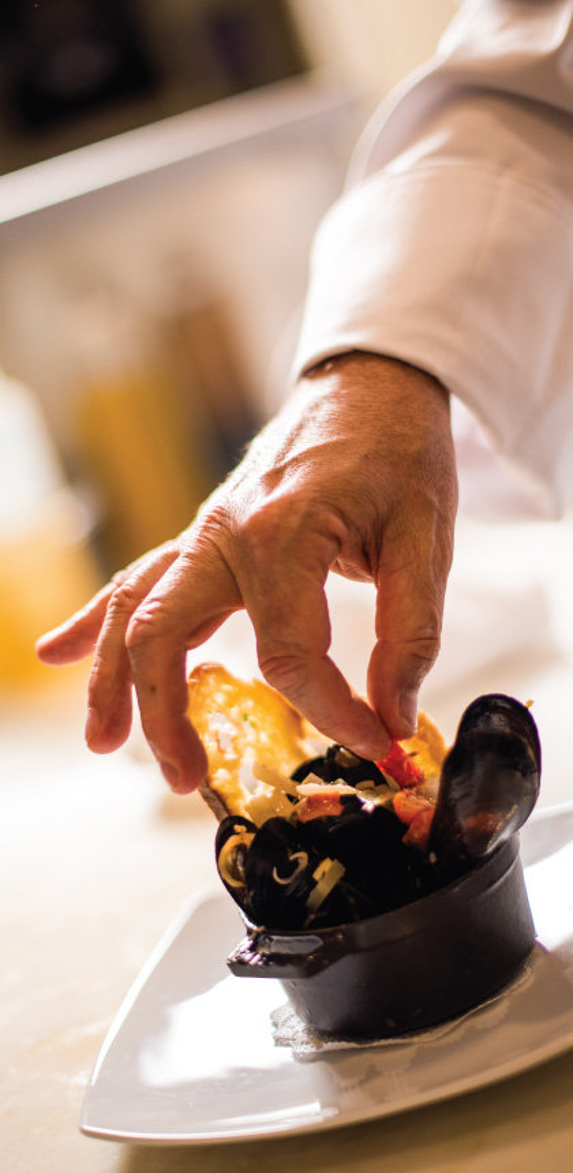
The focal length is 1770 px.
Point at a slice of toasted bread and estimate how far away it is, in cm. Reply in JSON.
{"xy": [266, 742], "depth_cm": 75.7}
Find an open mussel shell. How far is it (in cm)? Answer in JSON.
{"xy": [486, 780], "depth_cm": 62.6}
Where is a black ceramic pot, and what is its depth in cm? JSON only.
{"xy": [403, 955], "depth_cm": 63.4}
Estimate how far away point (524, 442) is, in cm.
91.5
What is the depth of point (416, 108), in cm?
92.7
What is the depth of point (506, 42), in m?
0.91
